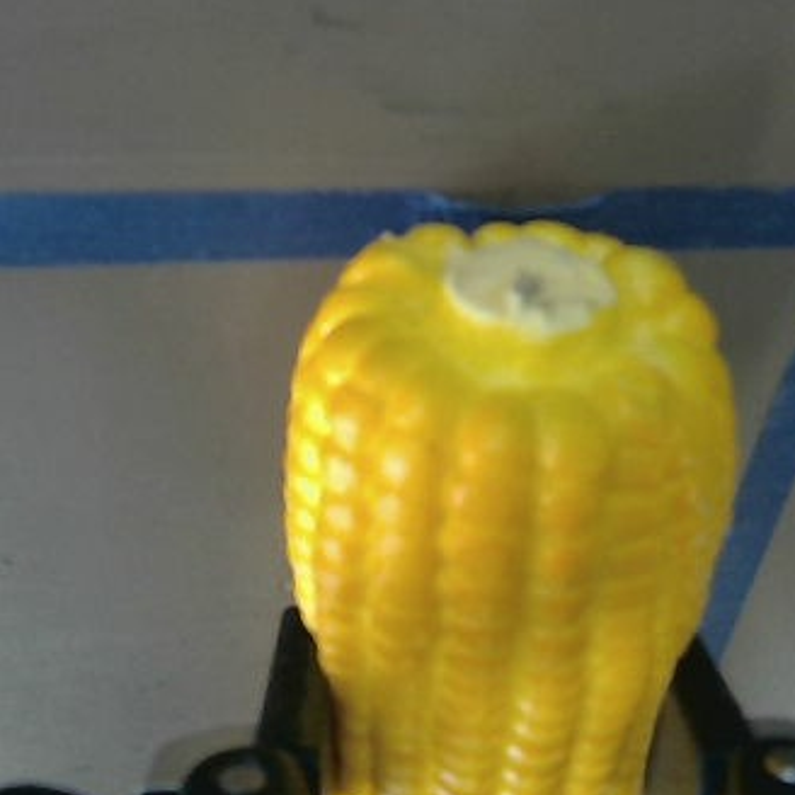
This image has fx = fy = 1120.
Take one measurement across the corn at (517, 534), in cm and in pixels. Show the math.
Real size ≈ 4.8 cm
Opposite edges: (287, 534), (723, 534)
Size in pixels = 723 − 287 = 436 px
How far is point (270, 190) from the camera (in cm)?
13.2
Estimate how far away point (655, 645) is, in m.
0.123
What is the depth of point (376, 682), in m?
0.124
